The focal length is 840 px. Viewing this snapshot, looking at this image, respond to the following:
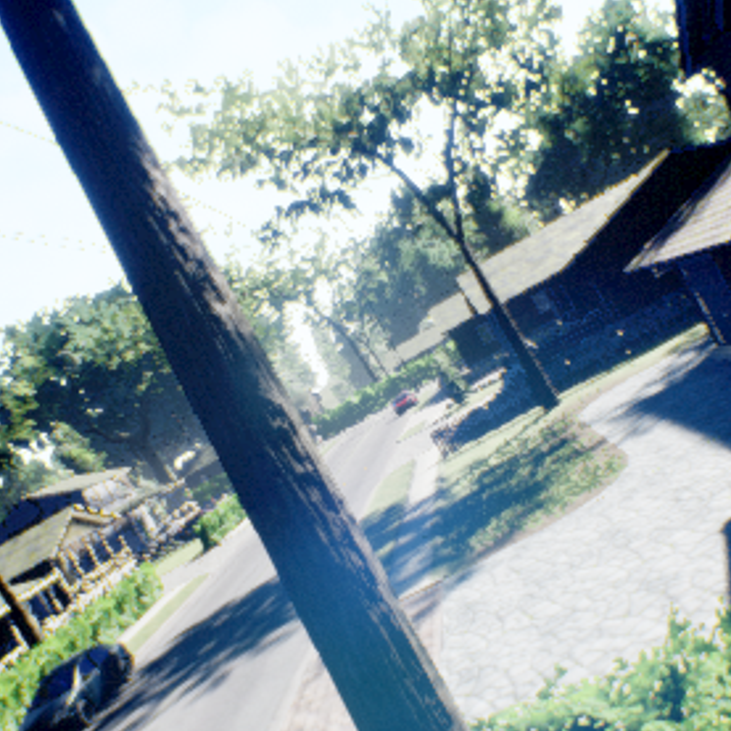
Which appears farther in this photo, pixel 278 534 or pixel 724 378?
pixel 724 378

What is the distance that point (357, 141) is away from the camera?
3606cm

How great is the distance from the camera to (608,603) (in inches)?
490

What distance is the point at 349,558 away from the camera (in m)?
4.42

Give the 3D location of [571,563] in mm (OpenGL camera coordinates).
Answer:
(3690, -3577, -14928)

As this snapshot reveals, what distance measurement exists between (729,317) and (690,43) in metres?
10.1

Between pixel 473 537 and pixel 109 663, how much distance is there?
12553 mm

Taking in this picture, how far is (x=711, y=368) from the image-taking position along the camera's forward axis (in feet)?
79.5

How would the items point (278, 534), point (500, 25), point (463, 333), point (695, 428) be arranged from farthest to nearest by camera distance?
1. point (463, 333)
2. point (500, 25)
3. point (695, 428)
4. point (278, 534)

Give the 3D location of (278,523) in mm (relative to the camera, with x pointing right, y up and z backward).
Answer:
(-452, -838, -4377)

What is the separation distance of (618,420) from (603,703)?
63.7ft

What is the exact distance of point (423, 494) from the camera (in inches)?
1147

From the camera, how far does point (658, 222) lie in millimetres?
38561

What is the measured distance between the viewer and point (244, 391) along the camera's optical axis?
4.45 metres

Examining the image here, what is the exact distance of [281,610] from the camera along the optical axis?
2407cm

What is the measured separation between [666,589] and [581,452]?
11149 mm

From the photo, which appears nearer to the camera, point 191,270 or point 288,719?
point 191,270

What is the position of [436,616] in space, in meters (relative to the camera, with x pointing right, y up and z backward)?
(1.39, -4.89, -16.10)

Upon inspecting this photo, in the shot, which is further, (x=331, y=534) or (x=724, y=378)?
(x=724, y=378)

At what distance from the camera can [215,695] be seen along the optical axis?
19111 mm

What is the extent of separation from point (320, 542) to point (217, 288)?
1.47m

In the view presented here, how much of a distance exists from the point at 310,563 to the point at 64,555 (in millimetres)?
64389

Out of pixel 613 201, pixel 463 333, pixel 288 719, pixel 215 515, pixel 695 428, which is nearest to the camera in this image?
pixel 288 719
